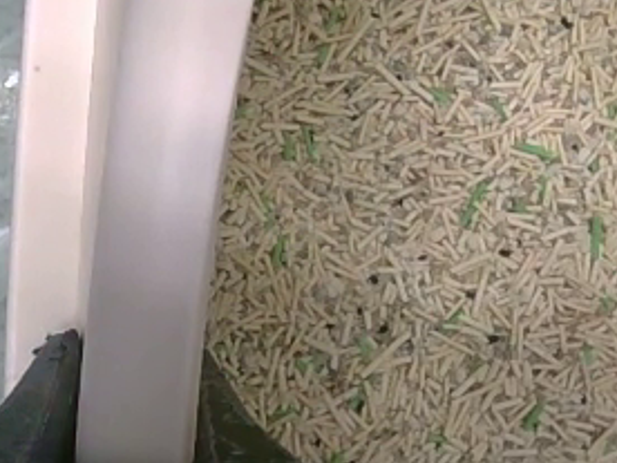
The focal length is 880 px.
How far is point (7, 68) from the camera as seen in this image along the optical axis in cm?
22.2

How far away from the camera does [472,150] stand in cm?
24.6

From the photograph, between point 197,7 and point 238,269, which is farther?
point 238,269

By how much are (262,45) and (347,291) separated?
6.8 centimetres

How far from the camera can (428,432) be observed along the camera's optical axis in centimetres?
23.9

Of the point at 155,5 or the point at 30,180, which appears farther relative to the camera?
the point at 30,180

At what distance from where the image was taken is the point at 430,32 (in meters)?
0.243

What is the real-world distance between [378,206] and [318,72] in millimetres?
39

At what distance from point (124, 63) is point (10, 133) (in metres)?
0.148

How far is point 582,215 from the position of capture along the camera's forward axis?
10.06 inches

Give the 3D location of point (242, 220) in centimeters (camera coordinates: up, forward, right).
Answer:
(0.3, 22.5, -1.7)

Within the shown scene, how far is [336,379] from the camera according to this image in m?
0.231

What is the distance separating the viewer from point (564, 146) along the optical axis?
0.831 ft

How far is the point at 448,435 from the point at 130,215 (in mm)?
172

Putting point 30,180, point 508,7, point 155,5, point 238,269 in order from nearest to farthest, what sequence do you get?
point 155,5 → point 30,180 → point 238,269 → point 508,7

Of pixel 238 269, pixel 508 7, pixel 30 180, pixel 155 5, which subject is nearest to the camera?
pixel 155 5

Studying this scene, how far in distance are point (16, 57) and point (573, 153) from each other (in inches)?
6.04

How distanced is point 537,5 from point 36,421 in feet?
0.643

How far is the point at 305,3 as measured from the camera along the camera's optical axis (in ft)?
0.760

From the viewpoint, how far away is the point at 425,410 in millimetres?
239

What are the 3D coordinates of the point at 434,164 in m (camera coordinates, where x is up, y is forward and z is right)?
(0.018, 0.243, 0.033)

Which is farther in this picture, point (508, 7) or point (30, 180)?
point (508, 7)

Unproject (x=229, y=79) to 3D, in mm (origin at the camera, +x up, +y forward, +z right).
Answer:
(15, 88, -8)
